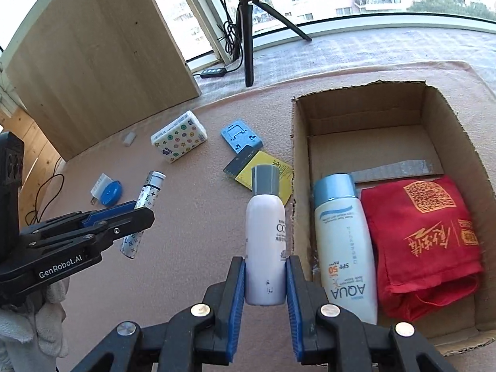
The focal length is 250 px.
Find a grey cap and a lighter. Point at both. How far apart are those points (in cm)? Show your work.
Grey cap: at (266, 173), depth ≈ 12.3 cm
Lighter: at (149, 191), depth ≈ 18.8 cm
Difference in the image plane ≈ 9.7 cm
Depth difference = 18.8 − 12.3 = 6.5 cm
Distance = √(difference in the image plane² + depth difference²) = √(9.7² + 6.5²) = 11.7 cm
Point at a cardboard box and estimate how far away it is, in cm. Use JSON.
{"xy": [352, 128], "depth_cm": 27.8}
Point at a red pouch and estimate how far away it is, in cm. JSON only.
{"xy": [421, 227], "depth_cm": 15.3}
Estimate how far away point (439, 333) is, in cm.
14.7
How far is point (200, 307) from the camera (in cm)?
7.7
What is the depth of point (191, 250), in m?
0.278
